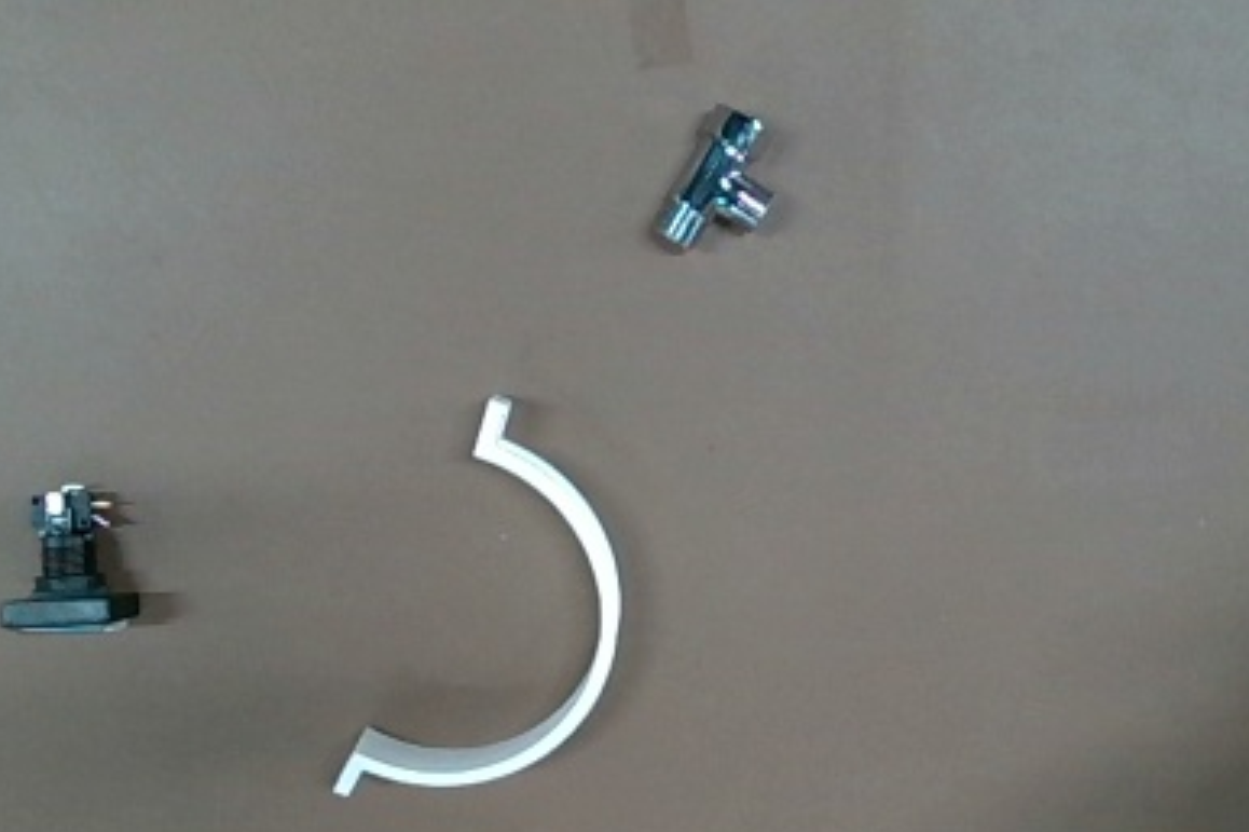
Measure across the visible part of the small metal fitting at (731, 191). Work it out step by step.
Physical span ≈ 3.7 cm
Edges: (688, 169), (768, 211)
Span in pixels = √((768 - 688)² + (211 - 169)²) = 90 px
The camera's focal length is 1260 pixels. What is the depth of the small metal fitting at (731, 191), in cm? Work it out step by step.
Distance = focal length · physical span / span in pixels = 1260 · 3.7 / 90 = 51.8 cm
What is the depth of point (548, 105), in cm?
52.3
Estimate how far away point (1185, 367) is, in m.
0.54
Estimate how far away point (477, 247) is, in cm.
53.6
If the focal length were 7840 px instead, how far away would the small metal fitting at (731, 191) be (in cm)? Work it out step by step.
Distance = focal length · physical span / span in pixels = 7840 · 3.7 / 90 = 322.3 cm
